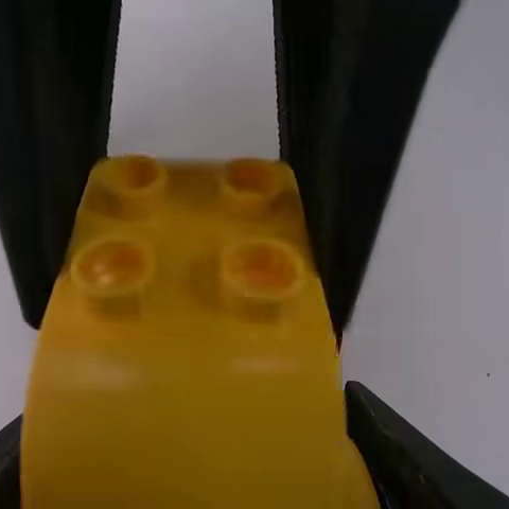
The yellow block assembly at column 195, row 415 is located five centimetres from the end effector's fingertips.
